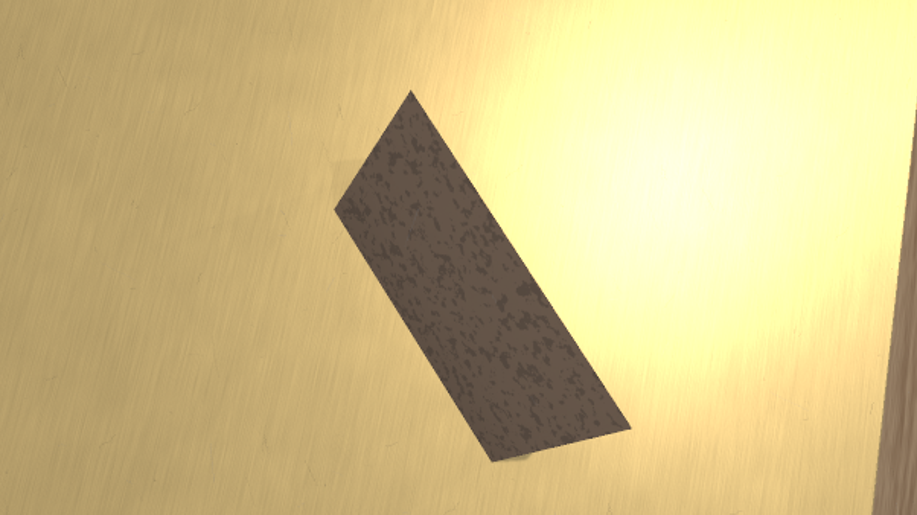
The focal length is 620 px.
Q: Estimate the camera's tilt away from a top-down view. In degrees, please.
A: 6
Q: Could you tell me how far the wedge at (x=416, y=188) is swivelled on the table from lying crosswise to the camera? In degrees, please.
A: 57
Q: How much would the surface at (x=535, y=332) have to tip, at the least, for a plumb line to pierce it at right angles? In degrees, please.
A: 57
